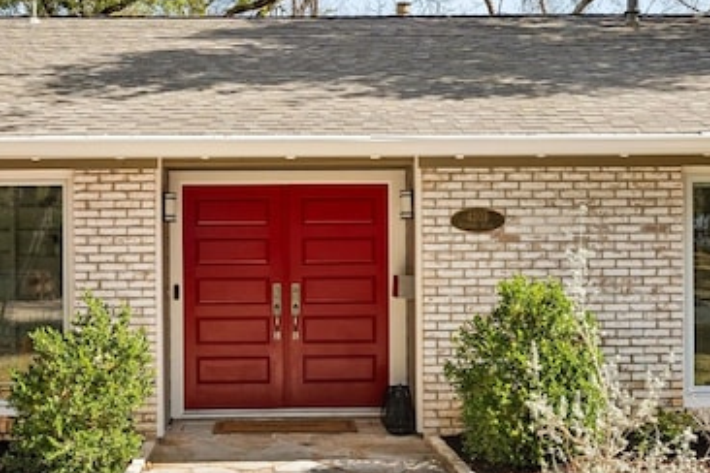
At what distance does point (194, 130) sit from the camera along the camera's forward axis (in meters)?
7.80

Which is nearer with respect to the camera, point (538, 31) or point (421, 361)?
point (421, 361)

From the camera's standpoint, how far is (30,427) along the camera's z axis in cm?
669

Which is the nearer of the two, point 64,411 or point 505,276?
point 64,411

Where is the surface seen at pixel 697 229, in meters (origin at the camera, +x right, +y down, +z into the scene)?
(2.82, -0.05, 8.61)

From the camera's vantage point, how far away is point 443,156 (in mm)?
7915

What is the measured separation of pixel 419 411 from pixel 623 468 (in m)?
2.89

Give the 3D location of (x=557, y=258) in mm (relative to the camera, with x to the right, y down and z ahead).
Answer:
(1630, 184, 8343)

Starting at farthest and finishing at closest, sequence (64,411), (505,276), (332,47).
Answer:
(332,47) > (505,276) > (64,411)

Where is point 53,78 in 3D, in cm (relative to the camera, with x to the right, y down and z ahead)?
(-280, -147, 938)

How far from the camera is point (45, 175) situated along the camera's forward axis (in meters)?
8.03

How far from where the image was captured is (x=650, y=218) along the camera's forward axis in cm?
846

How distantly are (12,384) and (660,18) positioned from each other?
8.60 m

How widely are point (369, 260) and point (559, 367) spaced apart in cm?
285

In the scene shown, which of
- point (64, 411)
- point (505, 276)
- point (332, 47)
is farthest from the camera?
point (332, 47)

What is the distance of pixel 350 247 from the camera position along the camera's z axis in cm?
936

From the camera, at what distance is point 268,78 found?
956 centimetres

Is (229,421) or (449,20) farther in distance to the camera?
(449,20)

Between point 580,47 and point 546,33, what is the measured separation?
2.47ft

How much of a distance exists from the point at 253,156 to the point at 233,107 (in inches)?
36.1

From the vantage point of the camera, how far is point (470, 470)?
6999 mm

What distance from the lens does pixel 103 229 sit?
8030 mm

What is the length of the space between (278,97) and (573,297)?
9.90ft
